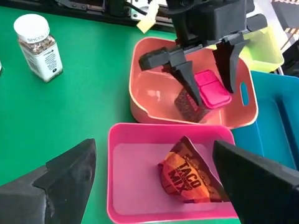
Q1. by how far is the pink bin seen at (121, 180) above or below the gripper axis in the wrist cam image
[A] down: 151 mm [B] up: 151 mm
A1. A

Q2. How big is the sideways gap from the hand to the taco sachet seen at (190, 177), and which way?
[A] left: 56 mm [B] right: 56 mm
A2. B

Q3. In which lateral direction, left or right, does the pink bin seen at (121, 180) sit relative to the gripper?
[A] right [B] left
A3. B

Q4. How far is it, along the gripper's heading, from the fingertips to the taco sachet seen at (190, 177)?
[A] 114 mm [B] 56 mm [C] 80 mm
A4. A

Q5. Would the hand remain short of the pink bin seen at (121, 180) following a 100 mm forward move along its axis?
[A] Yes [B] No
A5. A

